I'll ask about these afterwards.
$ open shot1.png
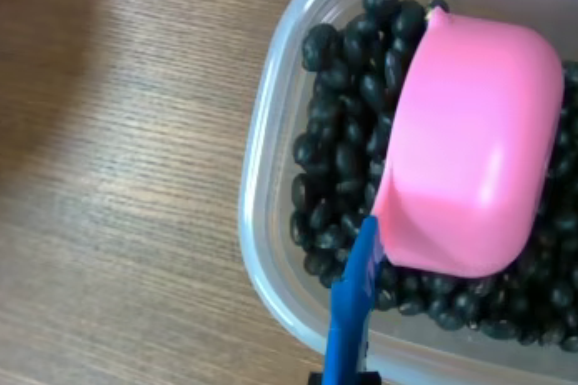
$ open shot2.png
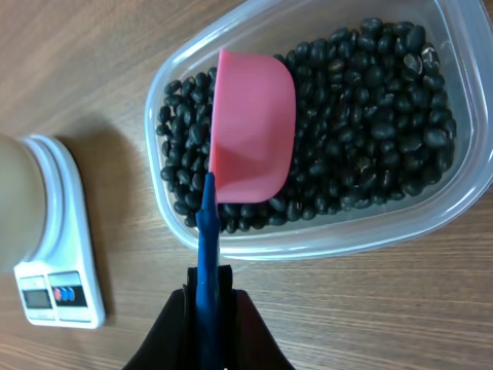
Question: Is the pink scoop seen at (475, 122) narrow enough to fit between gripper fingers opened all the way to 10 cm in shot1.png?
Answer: yep

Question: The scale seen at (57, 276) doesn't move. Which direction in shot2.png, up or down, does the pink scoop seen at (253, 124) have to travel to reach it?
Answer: down

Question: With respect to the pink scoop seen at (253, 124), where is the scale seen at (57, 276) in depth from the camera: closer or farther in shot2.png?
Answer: farther

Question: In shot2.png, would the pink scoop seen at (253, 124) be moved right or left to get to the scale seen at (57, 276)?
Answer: left

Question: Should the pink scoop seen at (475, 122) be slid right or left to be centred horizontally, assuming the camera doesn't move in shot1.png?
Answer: left

